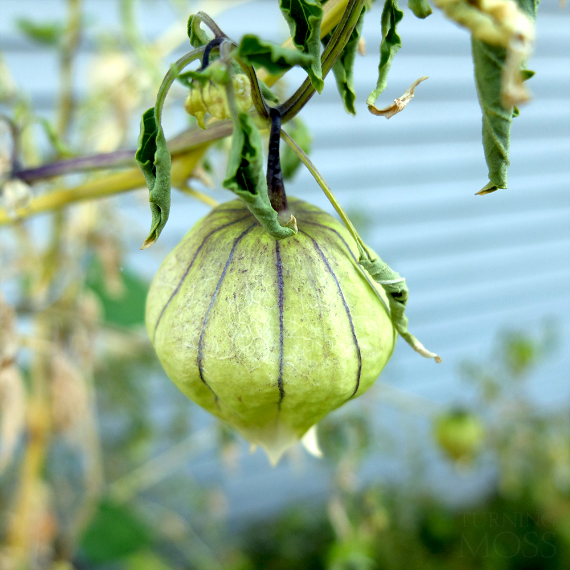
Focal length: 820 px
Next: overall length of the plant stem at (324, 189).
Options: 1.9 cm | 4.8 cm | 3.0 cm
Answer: 3.0 cm
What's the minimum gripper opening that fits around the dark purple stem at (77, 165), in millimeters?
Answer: 3 mm
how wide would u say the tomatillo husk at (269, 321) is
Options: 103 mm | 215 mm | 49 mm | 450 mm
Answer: 49 mm
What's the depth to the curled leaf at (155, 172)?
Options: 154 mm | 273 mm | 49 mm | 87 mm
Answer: 154 mm
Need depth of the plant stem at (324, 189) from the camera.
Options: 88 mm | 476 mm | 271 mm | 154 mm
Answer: 154 mm
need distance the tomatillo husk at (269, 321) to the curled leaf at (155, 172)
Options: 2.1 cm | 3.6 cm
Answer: 3.6 cm
